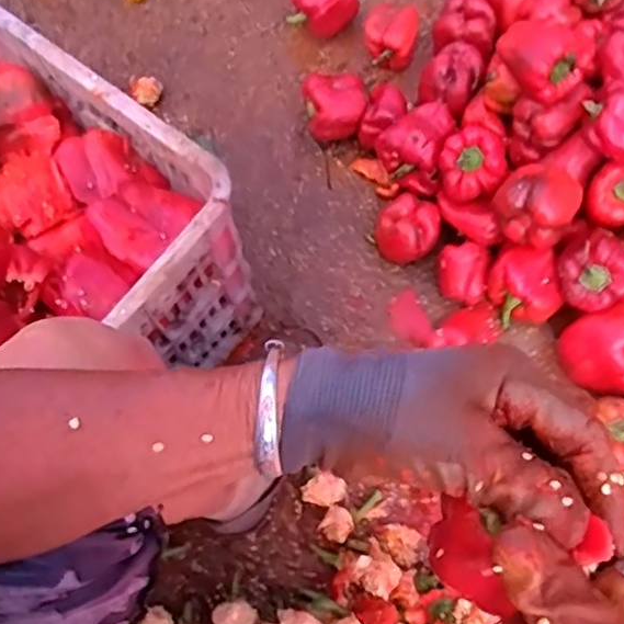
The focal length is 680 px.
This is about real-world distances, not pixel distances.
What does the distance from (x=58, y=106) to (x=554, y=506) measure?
0.67 m

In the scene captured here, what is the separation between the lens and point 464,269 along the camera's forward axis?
82.4cm

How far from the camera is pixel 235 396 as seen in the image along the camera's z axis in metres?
0.29

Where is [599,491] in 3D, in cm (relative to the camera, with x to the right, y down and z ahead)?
(11.4, 7.1, 25.9)

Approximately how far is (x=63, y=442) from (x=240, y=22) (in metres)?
0.91

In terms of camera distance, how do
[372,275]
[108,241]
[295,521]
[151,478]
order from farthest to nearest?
[372,275] → [295,521] → [108,241] → [151,478]

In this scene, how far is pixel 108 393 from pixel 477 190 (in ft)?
2.07

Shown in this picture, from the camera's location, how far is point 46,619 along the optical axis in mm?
342

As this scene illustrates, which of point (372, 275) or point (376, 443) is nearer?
point (376, 443)

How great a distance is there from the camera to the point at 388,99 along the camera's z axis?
2.929 ft

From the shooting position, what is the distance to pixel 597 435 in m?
0.26

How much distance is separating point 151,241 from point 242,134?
0.41 metres

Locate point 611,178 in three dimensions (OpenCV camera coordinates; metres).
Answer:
(0.349, -0.156, 0.780)

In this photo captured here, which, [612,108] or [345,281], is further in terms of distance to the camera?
[345,281]

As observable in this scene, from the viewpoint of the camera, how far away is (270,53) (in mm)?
1020

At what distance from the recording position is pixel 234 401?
28.6 cm

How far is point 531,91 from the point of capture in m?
0.76

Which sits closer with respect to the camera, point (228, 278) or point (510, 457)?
point (510, 457)

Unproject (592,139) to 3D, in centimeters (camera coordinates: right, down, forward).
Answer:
(31.8, -19.4, 75.8)

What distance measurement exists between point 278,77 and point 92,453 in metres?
0.83

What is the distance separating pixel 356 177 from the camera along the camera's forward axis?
0.94 m

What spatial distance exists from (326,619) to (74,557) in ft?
1.39

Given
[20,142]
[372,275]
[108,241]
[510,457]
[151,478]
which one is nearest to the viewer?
[510,457]
